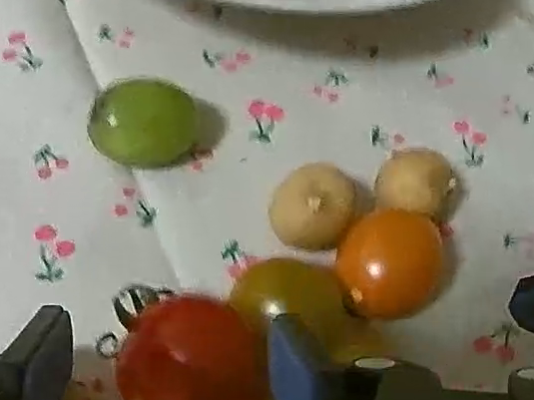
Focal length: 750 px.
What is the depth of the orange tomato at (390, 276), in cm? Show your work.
Actual size ≈ 3.2 cm
Edges: (390, 208), (390, 319)
Size in the image = 319 - 208 = 111 px
Distance from the camera = focal length × actual size / size in the image = 750 × 3.2 / 111 = 21.6 cm
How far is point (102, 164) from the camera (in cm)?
23.8
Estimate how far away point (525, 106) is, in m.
0.269
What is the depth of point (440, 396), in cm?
9.7
